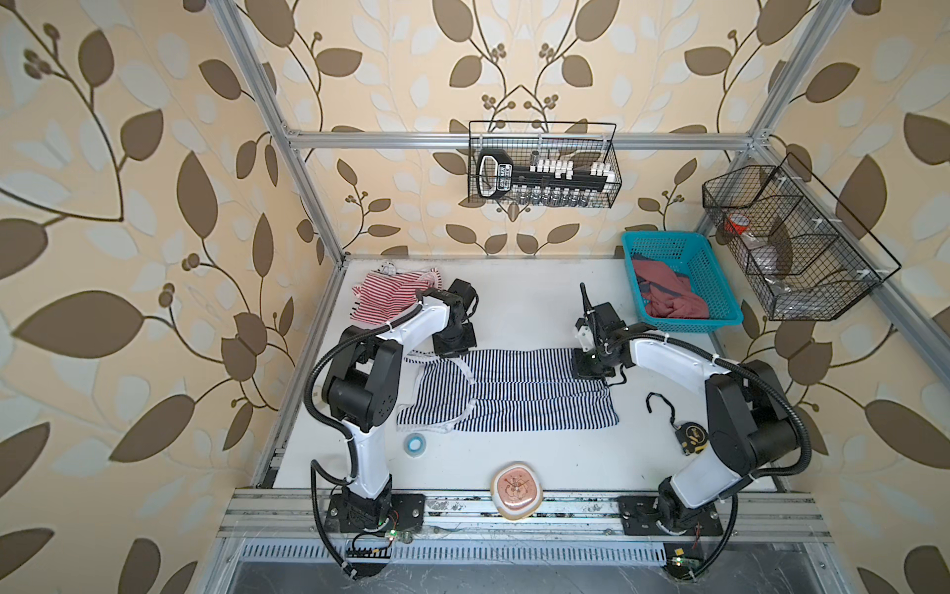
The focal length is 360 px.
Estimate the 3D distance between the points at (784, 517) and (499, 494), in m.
0.603
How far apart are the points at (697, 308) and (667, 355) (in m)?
0.533
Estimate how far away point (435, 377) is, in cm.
95.5
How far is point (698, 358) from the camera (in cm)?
54.8
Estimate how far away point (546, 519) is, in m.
0.759
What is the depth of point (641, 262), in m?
1.183
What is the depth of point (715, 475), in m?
0.551
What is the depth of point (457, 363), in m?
0.966
